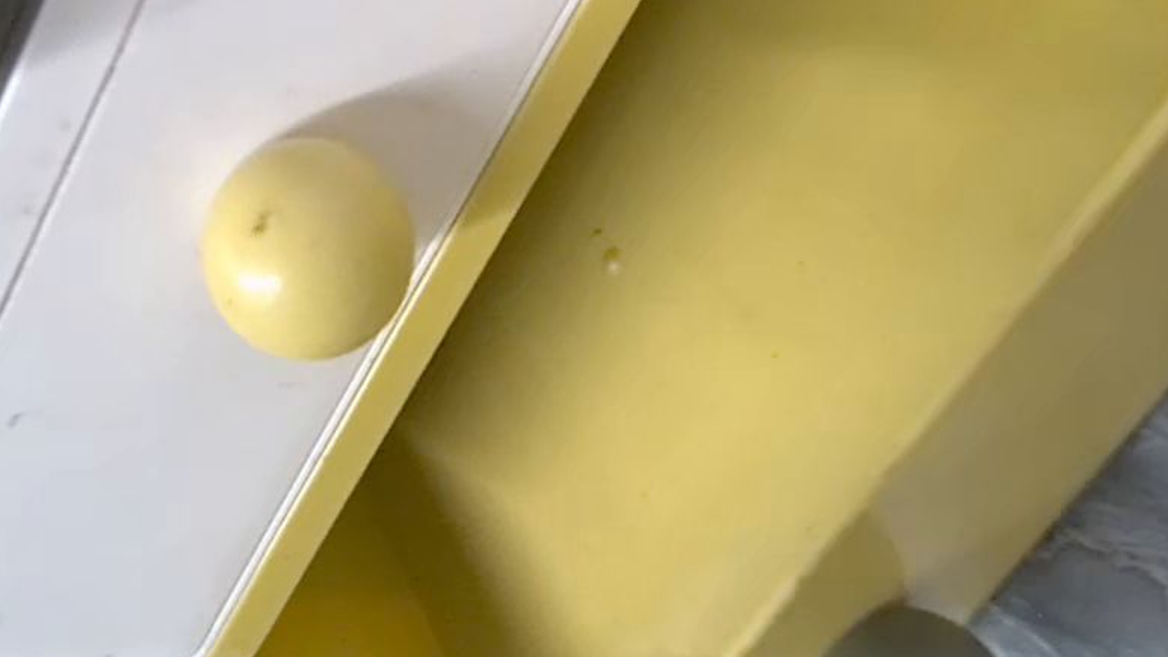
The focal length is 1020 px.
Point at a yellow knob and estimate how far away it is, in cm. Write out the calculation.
Location: (304, 246)
Edges: (231, 326), (384, 173)
Size in the image = sqrt((384 - 231)^2 + (326 - 173)^2) = 216 px
True size ≈ 2.6 cm
Depth = focal length * true size / size in the image = 1020 * 2.6 / 216 = 12.3 cm
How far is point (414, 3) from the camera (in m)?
0.13
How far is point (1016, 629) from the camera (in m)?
0.16
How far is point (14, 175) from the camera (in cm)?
12.0
